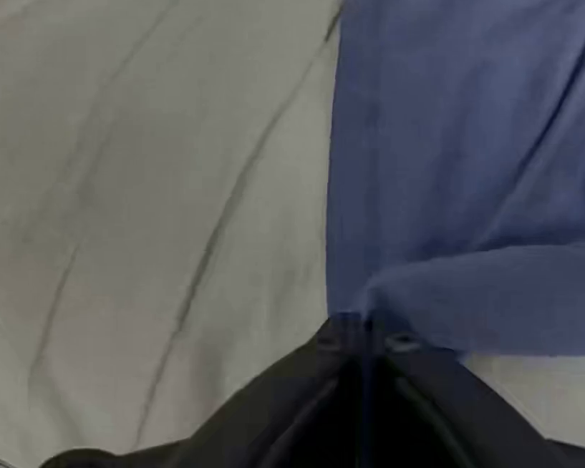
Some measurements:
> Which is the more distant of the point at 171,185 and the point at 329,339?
The point at 171,185
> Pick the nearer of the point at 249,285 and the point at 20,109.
The point at 249,285
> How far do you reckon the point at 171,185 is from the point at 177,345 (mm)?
66 millimetres
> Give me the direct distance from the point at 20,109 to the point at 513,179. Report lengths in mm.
257 millimetres
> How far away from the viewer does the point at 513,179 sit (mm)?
166 millimetres
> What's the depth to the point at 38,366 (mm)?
157 millimetres
